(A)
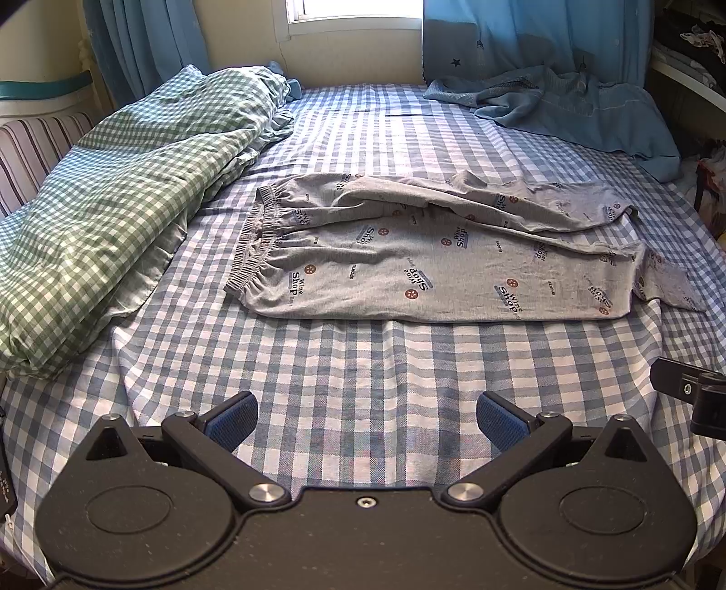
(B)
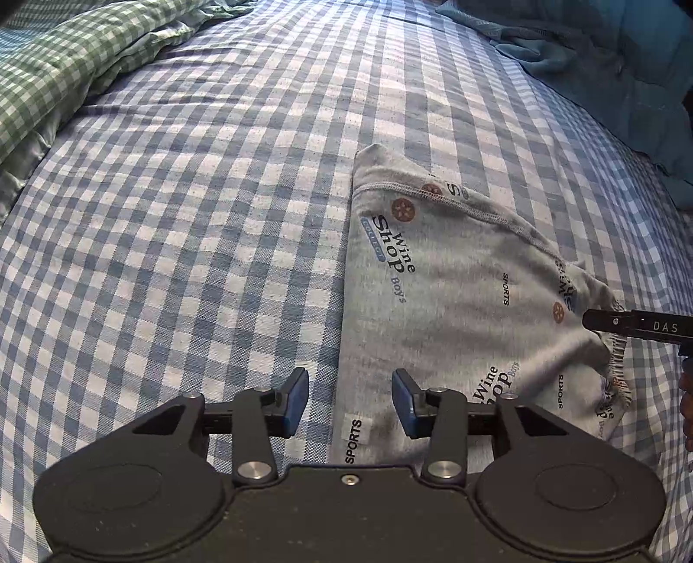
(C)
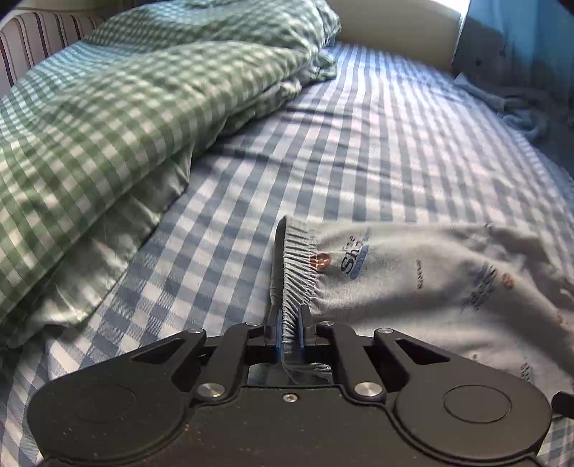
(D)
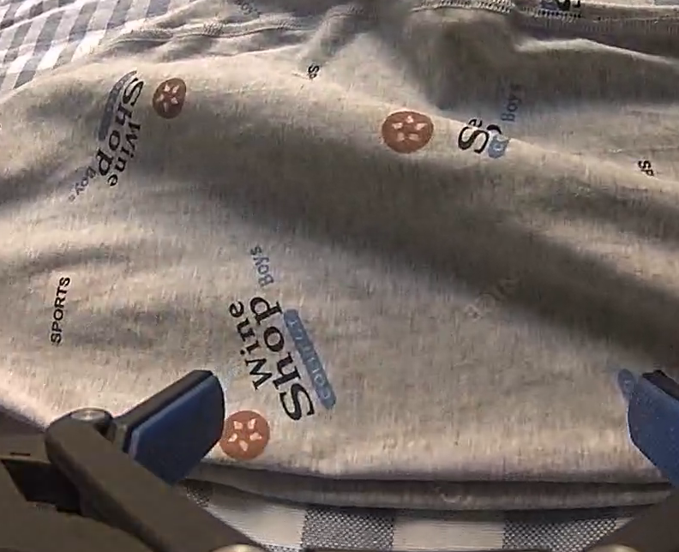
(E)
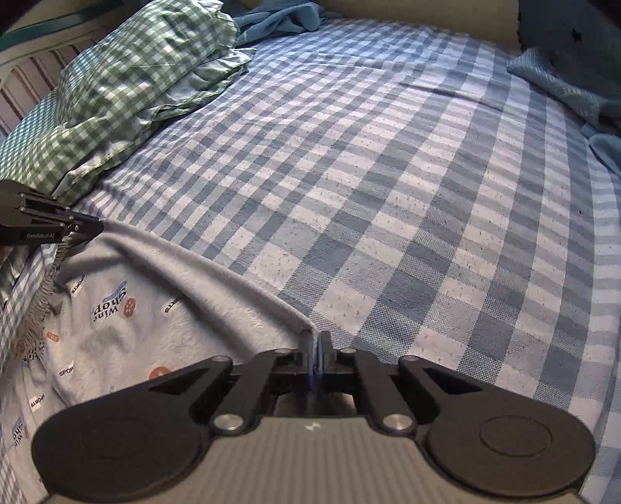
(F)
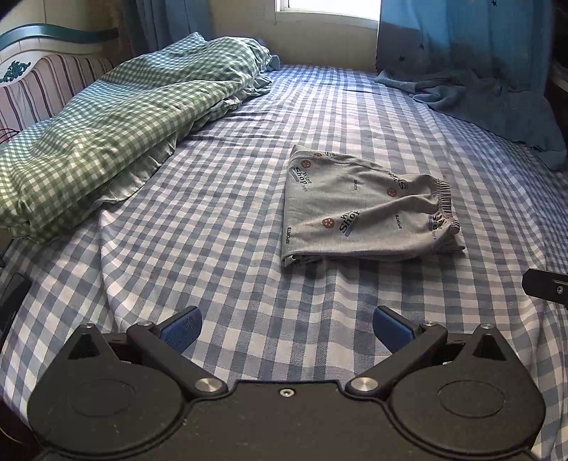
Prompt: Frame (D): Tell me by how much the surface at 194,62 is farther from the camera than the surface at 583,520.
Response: The difference in camera distance, the surface at 194,62 minus the surface at 583,520, is 8.2 centimetres.

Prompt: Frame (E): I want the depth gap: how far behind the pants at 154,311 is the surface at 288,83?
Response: With the pants at 154,311 set to zero depth, the surface at 288,83 sits at 14.2 centimetres.

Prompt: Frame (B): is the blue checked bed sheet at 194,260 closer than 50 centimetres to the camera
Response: Yep.

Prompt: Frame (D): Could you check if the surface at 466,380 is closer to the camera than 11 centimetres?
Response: Nope.

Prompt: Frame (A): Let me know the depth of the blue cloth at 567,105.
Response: From the lens, the blue cloth at 567,105 is about 86.3 centimetres away.

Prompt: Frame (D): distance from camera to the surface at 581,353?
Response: Looking through the camera, the surface at 581,353 is about 18.0 centimetres away.

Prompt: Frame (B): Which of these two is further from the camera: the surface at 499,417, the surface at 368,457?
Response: For the surface at 499,417 versus the surface at 368,457, the deeper object is the surface at 368,457.

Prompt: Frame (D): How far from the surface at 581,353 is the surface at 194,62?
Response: The distance of the surface at 194,62 from the surface at 581,353 is about 18.5 centimetres.

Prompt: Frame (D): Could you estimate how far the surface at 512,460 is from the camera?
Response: The camera is separated from the surface at 512,460 by 17.3 centimetres.

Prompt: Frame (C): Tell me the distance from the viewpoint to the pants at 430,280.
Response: From the look of it, the pants at 430,280 are 20.1 centimetres from the camera.

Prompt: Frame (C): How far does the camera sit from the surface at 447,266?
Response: Relative to the camera, the surface at 447,266 sits at a depth of 20.9 centimetres.

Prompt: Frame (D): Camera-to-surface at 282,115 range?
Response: The distance between the lens and the surface at 282,115 is 21.5 centimetres.

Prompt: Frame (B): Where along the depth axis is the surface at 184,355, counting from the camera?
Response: The surface at 184,355 is at a depth of 19.2 centimetres.

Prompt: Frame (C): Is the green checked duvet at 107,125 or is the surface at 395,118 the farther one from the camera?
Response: Between the surface at 395,118 and the green checked duvet at 107,125, the one that lies farther from the camera is the surface at 395,118.

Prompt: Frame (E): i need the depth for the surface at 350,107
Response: Measured from the camera, the surface at 350,107 is 29.3 centimetres away.

